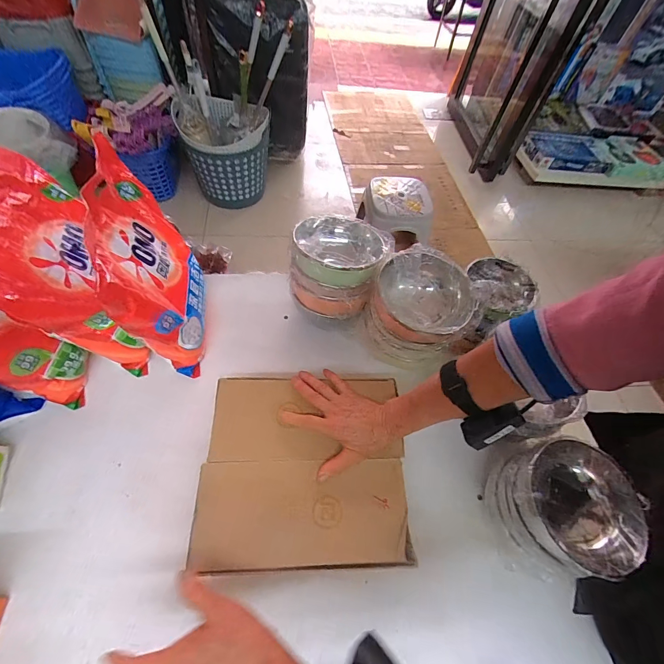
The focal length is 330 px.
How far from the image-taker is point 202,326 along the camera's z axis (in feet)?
2.117

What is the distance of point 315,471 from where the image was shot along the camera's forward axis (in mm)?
451

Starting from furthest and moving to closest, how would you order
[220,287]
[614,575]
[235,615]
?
[220,287]
[614,575]
[235,615]

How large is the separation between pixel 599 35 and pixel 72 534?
2823 millimetres

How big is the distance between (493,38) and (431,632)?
280.4 centimetres

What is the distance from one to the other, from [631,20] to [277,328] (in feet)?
8.290

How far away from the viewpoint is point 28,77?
130.7 centimetres

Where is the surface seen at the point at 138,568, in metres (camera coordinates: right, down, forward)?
(-0.274, 0.336, 0.474)

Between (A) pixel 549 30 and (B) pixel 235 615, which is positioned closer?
(B) pixel 235 615

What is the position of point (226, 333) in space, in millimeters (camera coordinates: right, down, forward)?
(-211, 3, 670)

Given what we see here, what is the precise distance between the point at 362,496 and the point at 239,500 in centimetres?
15.8

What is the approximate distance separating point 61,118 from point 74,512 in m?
1.642

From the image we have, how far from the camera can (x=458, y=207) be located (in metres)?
1.786

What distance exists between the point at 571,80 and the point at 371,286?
7.277 feet

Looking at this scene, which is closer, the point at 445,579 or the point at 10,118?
the point at 445,579

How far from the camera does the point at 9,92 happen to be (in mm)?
1337

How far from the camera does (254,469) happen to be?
446 millimetres

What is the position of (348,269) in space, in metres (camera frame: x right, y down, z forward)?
(0.028, -0.102, 0.545)

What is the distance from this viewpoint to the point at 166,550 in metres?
0.488

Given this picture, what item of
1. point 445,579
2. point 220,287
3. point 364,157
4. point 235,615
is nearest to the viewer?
point 235,615

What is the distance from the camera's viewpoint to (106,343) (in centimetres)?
56.9

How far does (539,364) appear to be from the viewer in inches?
14.73

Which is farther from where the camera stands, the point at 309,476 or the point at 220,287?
the point at 220,287
